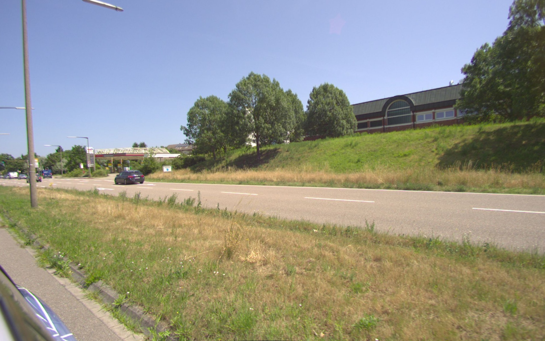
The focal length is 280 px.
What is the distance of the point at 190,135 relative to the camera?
41.5 m

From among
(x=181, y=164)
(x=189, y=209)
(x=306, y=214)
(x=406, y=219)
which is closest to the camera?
(x=406, y=219)

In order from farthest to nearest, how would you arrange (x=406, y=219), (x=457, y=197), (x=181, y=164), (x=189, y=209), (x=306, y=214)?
1. (x=181, y=164)
2. (x=457, y=197)
3. (x=189, y=209)
4. (x=306, y=214)
5. (x=406, y=219)

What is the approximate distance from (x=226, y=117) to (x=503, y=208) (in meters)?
30.0

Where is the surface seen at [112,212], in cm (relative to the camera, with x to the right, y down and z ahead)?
(-487, 129, 886)

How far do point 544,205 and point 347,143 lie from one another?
2107 cm

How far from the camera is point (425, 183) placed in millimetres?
13081

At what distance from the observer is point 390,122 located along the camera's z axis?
4212 centimetres

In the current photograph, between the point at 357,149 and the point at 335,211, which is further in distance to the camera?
the point at 357,149

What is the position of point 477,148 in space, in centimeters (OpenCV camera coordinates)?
(1465, -145, 1989)

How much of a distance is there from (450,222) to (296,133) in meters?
41.8

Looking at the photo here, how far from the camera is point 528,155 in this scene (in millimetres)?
17167

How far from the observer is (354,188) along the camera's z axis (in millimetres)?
14929

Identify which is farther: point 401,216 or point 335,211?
point 335,211

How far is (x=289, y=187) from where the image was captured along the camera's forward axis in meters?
17.1

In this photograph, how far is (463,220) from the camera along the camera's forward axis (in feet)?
22.3

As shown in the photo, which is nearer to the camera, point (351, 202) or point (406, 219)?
point (406, 219)

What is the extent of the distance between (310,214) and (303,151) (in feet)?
81.0

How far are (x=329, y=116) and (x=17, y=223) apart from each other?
111 feet

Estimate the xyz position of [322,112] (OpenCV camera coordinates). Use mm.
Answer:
(7258, -7350, 37756)

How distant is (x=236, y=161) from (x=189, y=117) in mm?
8925

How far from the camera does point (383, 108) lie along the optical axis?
42421 mm

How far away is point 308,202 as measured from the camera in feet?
35.9
